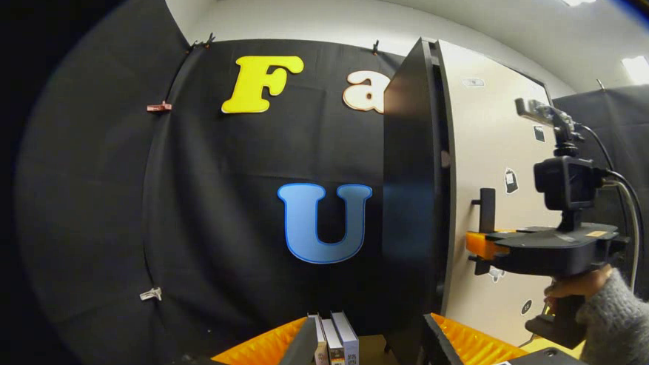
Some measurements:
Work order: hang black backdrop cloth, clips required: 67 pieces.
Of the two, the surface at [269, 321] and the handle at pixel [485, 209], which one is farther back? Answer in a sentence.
The surface at [269, 321], it's more distant.
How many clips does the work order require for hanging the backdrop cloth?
67 pieces
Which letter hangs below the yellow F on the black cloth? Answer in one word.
U
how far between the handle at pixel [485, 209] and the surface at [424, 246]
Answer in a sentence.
I get 134 millimetres.
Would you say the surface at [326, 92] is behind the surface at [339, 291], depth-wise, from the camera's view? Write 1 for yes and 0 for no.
1
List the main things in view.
Foam-like letters, black cloth, clips, a cabinet, books, grippers, a hand
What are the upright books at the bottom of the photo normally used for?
They are normally used for reading.
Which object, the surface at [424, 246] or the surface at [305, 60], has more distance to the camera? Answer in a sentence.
I'd go with the surface at [305, 60].
